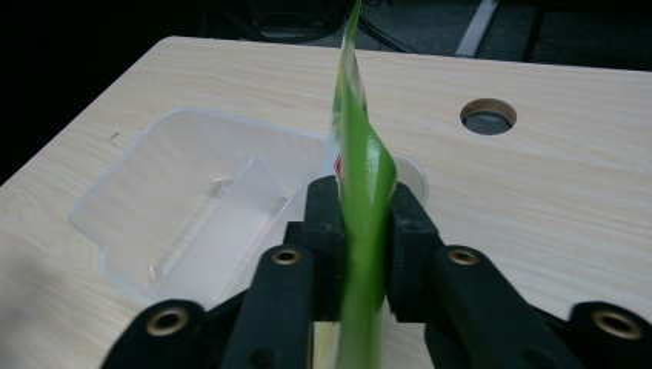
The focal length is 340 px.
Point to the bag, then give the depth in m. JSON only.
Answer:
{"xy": [362, 174], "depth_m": 0.086}

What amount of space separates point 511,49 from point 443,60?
1185 millimetres

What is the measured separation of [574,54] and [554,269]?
4.487ft

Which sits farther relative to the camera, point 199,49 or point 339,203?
point 199,49

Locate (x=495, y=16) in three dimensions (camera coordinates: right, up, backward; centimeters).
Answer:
(75.3, 74.3, -146.7)

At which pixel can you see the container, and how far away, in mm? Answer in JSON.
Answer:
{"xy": [185, 200], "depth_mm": 327}

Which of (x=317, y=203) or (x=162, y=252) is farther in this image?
(x=162, y=252)

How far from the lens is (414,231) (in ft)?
0.243

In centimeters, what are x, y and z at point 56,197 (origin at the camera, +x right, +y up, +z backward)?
(-32.7, -1.6, -40.3)

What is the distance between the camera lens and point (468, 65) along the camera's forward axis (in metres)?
0.372

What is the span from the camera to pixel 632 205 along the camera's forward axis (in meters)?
0.244

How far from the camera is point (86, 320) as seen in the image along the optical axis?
0.295 meters

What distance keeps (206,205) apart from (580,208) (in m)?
0.327

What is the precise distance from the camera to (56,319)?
30.4 cm

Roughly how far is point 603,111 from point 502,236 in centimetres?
16.0

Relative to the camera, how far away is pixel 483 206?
27.1cm

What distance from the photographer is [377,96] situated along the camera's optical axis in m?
0.376

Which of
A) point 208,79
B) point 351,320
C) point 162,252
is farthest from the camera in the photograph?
point 208,79

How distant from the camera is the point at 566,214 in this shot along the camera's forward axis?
251mm
